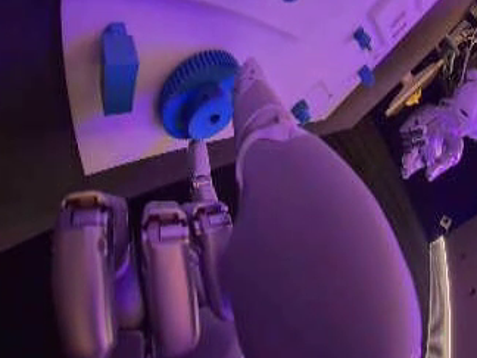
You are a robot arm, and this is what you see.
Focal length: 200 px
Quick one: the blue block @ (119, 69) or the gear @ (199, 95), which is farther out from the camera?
gear
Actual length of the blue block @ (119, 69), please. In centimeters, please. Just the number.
3.1
